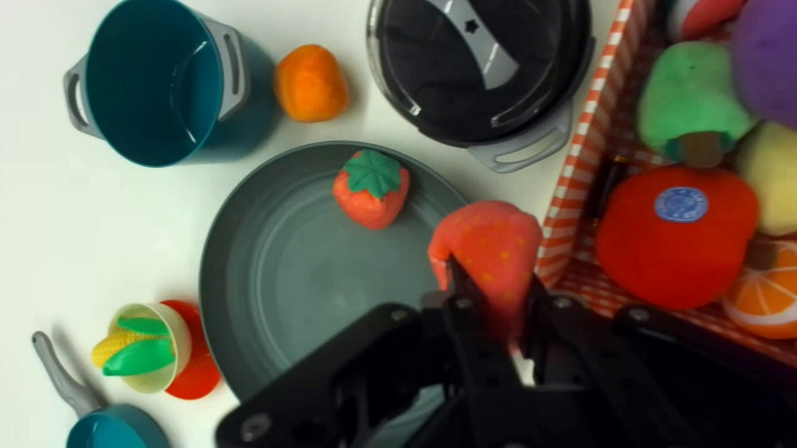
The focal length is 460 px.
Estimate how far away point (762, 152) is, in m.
0.249
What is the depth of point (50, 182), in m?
0.452
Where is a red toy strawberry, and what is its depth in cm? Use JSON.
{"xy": [492, 242], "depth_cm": 14.8}
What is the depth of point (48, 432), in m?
0.508
